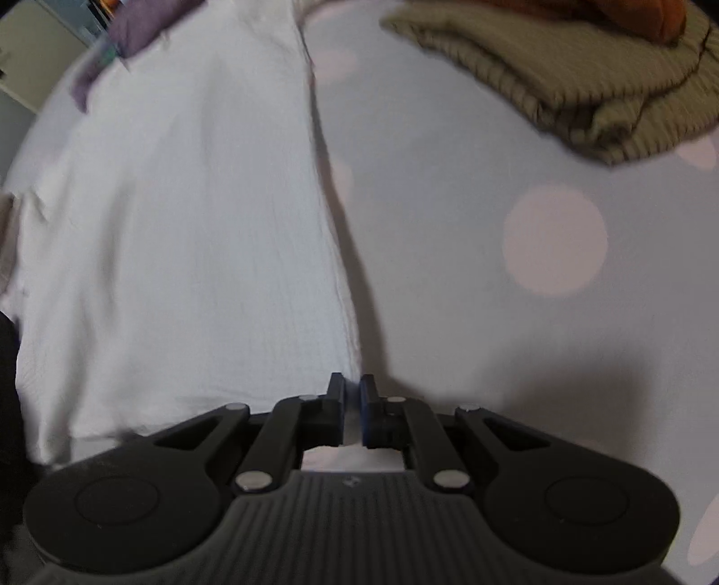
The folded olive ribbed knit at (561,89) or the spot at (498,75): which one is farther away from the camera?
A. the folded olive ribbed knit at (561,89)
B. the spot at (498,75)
B
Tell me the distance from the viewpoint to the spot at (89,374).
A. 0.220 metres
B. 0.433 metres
A
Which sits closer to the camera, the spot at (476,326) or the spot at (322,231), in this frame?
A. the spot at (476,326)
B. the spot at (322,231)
A
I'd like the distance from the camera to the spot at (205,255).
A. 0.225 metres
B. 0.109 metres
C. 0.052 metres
A
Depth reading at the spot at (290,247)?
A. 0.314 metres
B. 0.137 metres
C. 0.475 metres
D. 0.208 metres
D
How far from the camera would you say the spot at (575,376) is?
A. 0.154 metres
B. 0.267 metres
A
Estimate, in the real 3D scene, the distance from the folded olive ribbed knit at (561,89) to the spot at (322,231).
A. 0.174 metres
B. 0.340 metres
A
